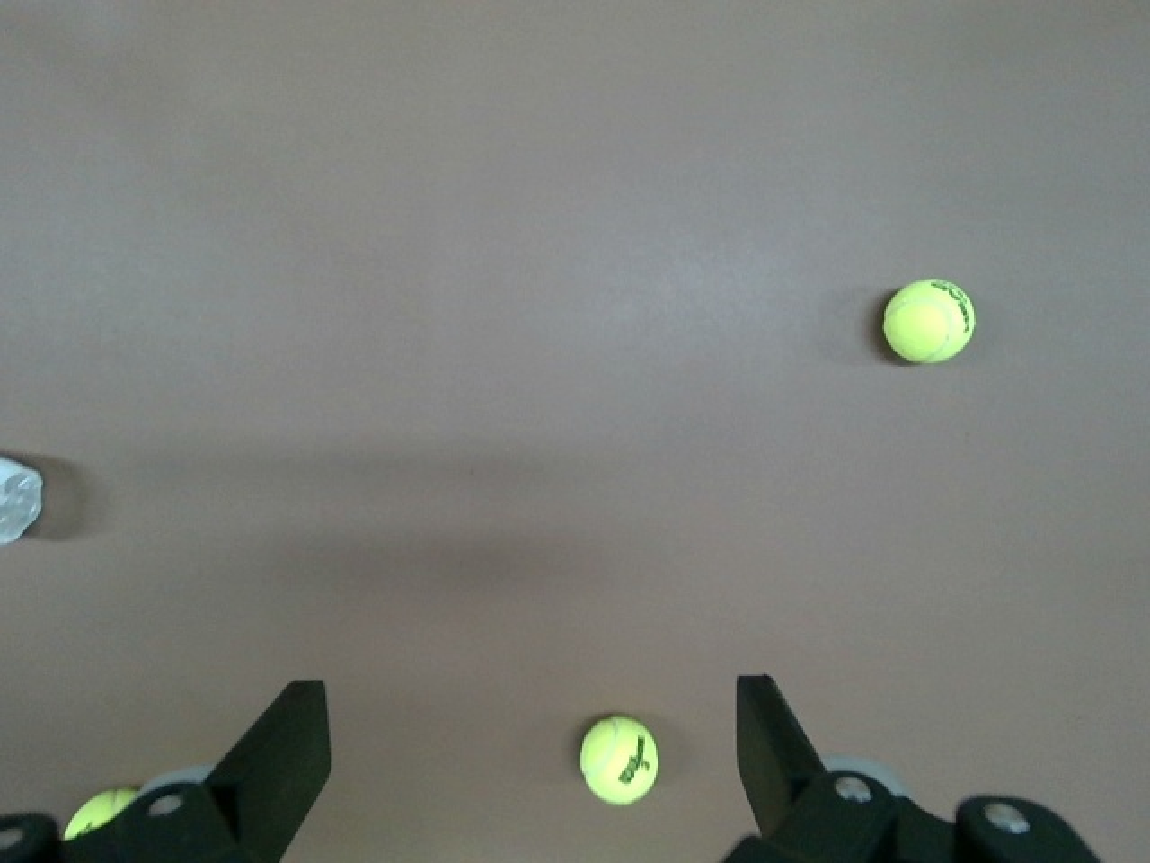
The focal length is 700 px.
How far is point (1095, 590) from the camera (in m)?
0.619
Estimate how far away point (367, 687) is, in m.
0.636
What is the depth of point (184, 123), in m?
0.579
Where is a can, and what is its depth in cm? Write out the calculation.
Pixel: (11, 497)
Endpoints: (22, 462), (22, 536)
Size in pixels = 536 - 462 = 74 px
Physical size: about 6.4 cm
Depth = focal length * physical size / size in pixels = 700 * 6.4 / 74 = 60.5 cm
